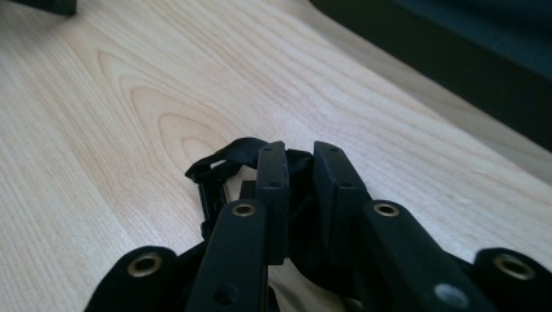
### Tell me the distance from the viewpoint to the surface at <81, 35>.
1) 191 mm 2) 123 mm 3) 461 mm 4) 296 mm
1

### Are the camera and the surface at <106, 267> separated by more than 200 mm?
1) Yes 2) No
2

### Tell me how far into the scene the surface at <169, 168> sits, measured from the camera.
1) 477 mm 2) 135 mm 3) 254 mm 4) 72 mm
2

